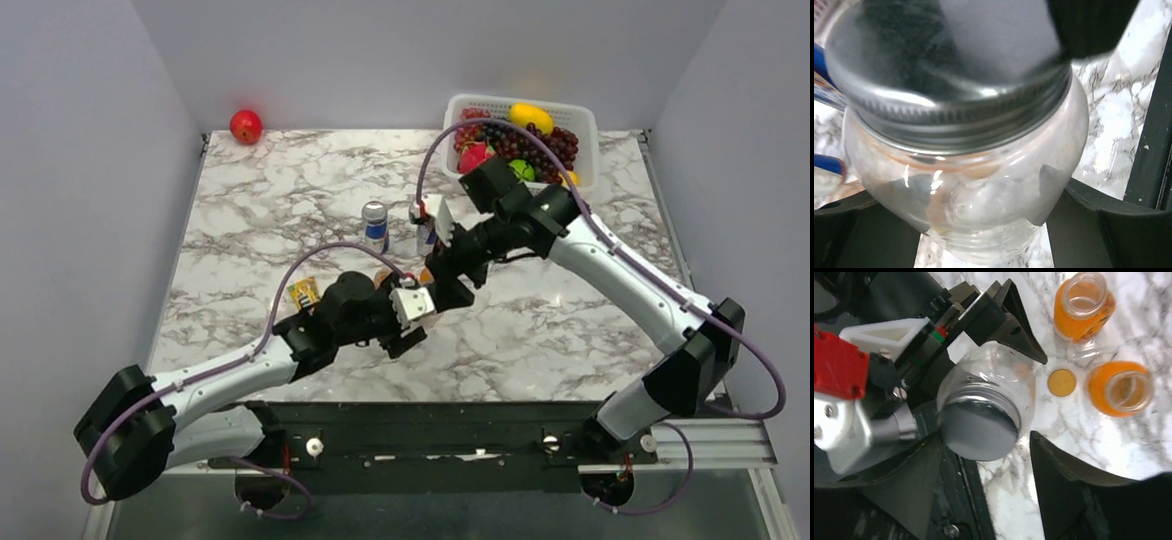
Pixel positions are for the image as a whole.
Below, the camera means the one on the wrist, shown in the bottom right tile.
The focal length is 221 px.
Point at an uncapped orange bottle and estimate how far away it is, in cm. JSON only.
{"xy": [1083, 305], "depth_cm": 20.3}
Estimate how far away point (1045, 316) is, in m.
0.315
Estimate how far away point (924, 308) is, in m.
0.128
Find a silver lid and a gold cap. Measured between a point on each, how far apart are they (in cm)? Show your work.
Silver lid: pixel (978, 429), depth ≈ 13.4 cm
Gold cap: pixel (1061, 382), depth ≈ 31.0 cm
Difference across the image ≈ 11.6 cm
Depth difference = 31.0 - 13.4 = 17.6 cm
Distance = sqrt(difference across the image^2 + depth difference^2) = sqrt(11.6^2 + 17.6^2) = 21.1 cm
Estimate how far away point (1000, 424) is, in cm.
13.0
